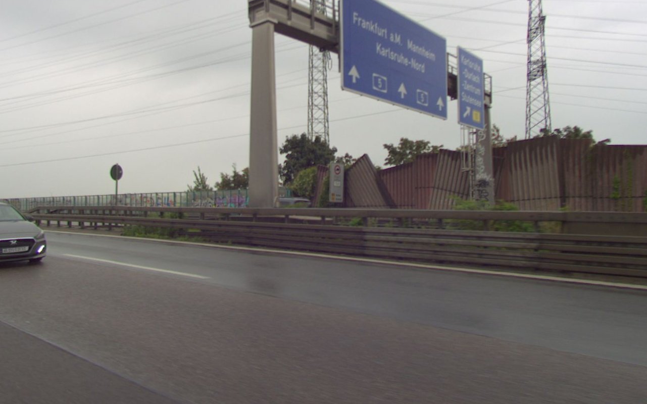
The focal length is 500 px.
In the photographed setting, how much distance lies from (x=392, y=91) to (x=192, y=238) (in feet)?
35.1

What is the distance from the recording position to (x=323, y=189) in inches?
1633

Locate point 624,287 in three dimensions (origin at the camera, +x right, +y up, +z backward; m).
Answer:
(5.03, -1.39, -8.94)

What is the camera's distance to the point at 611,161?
28665mm

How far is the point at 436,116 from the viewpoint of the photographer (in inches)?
994

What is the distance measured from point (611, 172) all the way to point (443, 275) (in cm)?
2359

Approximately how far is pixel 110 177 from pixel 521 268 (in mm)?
19174

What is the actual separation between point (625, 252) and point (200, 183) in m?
54.2

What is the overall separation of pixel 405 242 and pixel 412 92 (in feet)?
43.7

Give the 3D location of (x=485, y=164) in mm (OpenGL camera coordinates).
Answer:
(9859, 2234, -31725)

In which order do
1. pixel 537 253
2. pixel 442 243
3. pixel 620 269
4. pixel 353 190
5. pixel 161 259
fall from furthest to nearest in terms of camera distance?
pixel 353 190
pixel 161 259
pixel 442 243
pixel 537 253
pixel 620 269

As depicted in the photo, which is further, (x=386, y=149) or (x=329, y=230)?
(x=386, y=149)

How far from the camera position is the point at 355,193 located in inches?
1552

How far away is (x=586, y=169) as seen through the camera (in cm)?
2928

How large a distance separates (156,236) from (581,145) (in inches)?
945

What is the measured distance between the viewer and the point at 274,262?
11.3m

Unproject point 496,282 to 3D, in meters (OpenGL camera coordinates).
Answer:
(3.35, -1.52, -10.19)

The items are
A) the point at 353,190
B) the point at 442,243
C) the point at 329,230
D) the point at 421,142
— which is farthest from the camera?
the point at 421,142

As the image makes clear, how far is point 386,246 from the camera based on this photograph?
1198 centimetres

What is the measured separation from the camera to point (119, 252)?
44.6 feet

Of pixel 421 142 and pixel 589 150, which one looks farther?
pixel 421 142

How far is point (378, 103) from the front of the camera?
69.6ft

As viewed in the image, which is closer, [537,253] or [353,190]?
[537,253]
